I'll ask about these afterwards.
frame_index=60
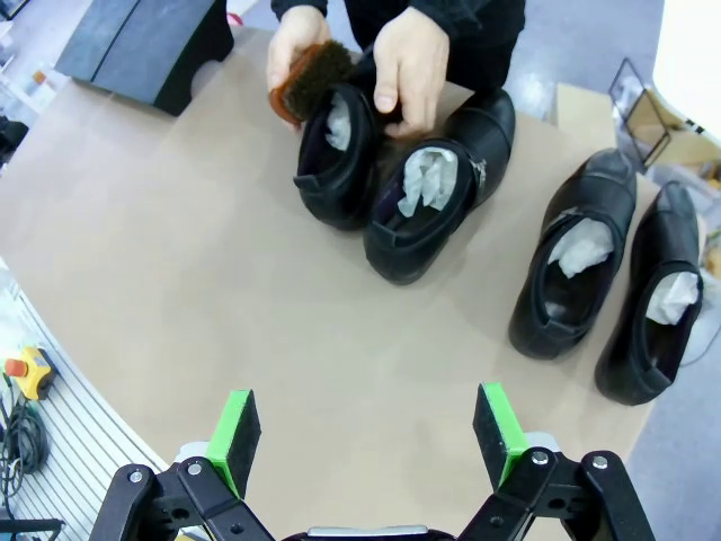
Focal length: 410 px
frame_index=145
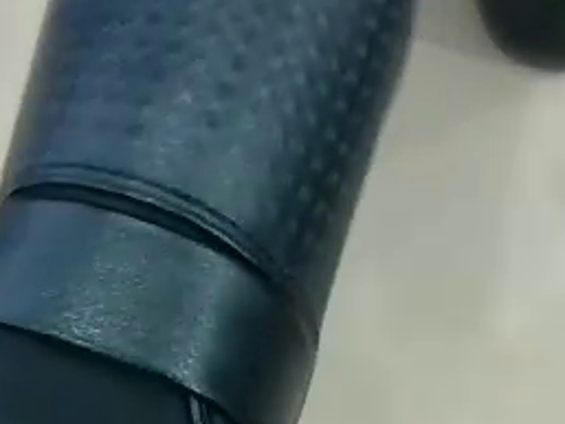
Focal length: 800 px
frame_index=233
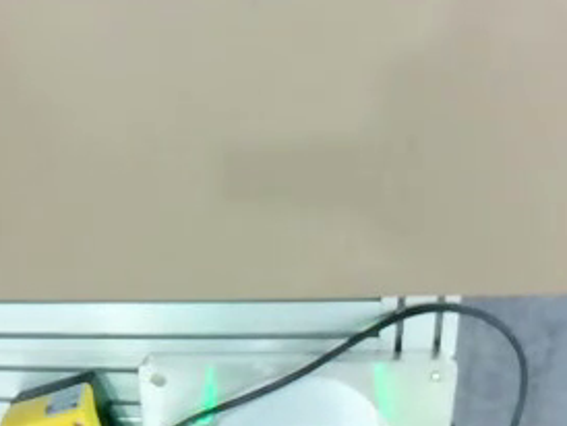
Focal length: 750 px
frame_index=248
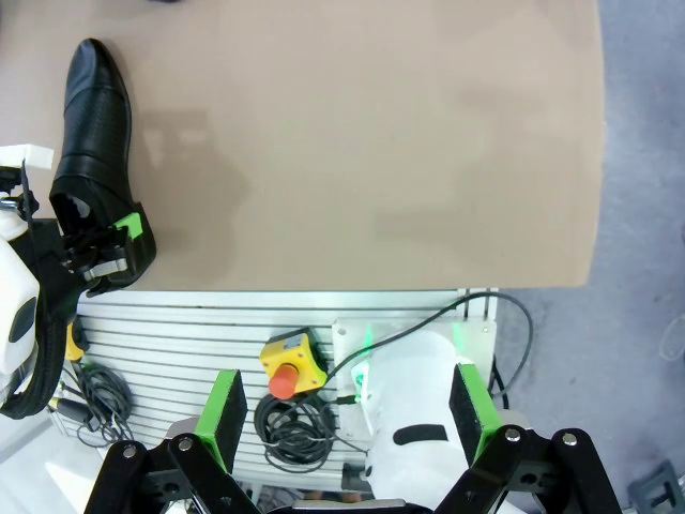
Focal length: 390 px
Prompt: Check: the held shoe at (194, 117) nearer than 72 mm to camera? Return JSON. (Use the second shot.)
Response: {"estimate": false}

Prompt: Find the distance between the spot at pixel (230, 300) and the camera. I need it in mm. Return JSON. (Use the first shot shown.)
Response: {"estimate_mm": 458}

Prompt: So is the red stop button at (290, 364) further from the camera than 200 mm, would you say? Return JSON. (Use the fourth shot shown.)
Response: {"estimate": true}

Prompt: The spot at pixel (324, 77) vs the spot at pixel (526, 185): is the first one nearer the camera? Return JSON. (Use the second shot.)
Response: {"estimate": true}

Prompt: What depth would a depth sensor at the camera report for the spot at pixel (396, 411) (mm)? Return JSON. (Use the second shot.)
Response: {"estimate_mm": 390}

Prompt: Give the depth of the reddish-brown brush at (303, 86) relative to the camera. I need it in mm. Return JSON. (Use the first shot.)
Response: {"estimate_mm": 377}

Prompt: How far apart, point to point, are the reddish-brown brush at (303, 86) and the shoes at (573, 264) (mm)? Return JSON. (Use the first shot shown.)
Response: {"estimate_mm": 321}

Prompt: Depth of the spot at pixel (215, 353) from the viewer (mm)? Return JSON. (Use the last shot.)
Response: {"estimate_mm": 626}

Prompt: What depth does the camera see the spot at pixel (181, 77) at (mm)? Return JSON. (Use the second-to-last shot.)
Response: {"estimate_mm": 357}

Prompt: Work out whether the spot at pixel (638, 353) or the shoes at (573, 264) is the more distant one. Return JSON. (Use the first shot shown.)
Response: {"estimate": "shoes at (573, 264)"}

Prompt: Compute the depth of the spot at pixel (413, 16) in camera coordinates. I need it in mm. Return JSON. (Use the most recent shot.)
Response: {"estimate_mm": 294}

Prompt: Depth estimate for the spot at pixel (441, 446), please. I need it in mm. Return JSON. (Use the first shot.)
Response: {"estimate_mm": 376}

